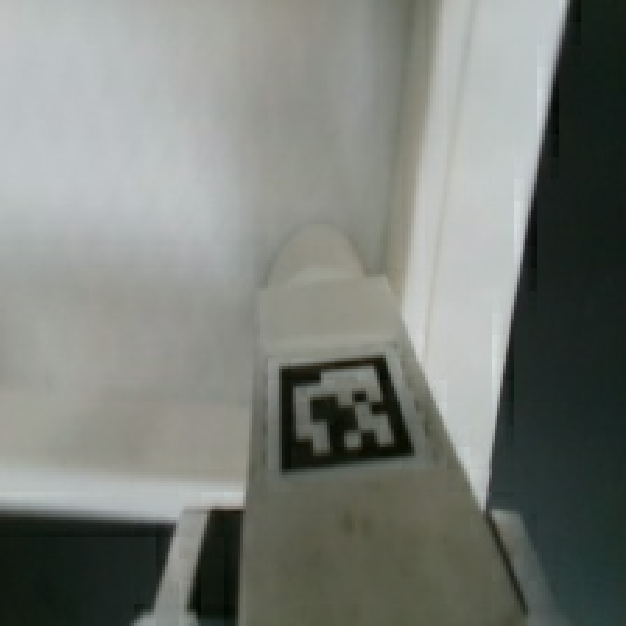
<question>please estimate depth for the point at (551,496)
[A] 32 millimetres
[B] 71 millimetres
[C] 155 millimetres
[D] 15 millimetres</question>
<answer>[C] 155 millimetres</answer>
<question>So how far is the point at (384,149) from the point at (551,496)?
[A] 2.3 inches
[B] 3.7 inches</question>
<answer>[B] 3.7 inches</answer>
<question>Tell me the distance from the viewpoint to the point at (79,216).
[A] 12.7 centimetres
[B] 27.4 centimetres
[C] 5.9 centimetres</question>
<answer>[A] 12.7 centimetres</answer>
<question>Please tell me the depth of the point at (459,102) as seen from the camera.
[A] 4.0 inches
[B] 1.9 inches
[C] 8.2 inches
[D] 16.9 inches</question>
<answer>[A] 4.0 inches</answer>
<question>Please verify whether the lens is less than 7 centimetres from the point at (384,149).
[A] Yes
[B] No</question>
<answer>[B] No</answer>
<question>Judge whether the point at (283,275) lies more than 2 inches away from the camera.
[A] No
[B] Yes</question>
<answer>[B] Yes</answer>
